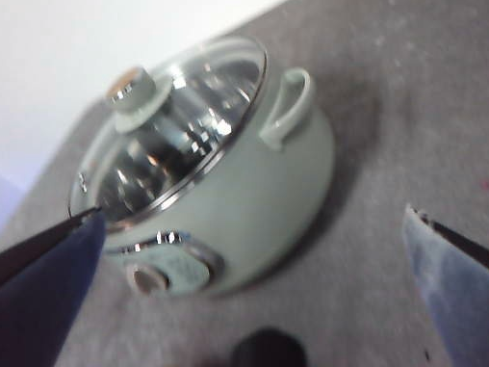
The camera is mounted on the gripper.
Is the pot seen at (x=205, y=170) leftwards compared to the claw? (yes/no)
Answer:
Yes.
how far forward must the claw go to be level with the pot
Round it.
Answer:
7 inches.
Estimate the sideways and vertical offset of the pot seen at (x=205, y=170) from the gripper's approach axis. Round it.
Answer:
Left: 2 inches / down: 3 inches.
